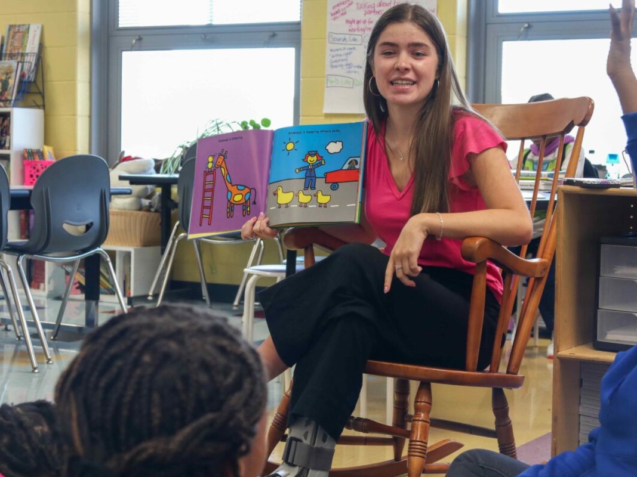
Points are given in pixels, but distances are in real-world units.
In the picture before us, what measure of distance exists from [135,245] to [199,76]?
119 cm

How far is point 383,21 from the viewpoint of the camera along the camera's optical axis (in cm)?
189

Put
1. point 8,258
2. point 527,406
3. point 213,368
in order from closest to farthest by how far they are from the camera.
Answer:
point 213,368 < point 527,406 < point 8,258

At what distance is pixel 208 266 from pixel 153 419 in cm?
498

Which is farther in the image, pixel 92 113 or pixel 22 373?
pixel 92 113

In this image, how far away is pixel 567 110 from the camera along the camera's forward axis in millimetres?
1929

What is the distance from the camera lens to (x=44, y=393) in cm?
301

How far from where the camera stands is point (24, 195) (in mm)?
3886

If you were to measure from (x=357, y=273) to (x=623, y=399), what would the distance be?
0.65m

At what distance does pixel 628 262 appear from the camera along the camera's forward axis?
1837 millimetres

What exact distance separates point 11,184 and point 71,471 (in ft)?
17.2

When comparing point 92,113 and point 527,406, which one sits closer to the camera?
point 527,406

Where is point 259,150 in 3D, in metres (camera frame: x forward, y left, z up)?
(1.94, 0.12, 0.18)

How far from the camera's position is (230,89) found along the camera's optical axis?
18.9 ft

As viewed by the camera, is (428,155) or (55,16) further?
(55,16)

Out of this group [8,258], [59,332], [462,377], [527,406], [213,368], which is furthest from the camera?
[8,258]

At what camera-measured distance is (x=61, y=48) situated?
19.6 feet

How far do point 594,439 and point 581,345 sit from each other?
0.73 meters

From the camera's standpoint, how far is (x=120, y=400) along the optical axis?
2.18 ft

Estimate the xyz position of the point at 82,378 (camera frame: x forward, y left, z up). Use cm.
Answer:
(69, 17, -10)

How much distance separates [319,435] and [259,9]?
14.7 ft

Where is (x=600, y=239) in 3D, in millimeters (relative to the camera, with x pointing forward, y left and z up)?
(1863, -568, -2)

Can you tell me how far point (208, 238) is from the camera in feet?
17.3
